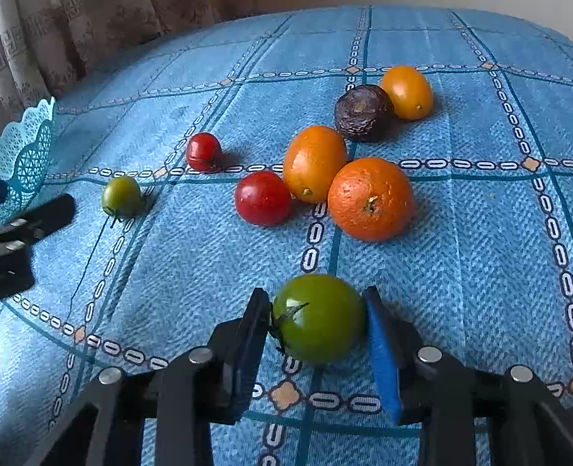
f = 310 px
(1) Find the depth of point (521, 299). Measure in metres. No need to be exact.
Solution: 0.11 m
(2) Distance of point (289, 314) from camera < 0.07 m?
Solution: no
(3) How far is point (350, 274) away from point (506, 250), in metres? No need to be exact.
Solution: 0.08 m
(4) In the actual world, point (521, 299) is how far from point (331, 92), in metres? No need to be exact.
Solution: 0.20 m
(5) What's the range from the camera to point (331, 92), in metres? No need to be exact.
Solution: 0.23 m
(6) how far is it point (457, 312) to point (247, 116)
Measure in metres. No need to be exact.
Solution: 0.20 m
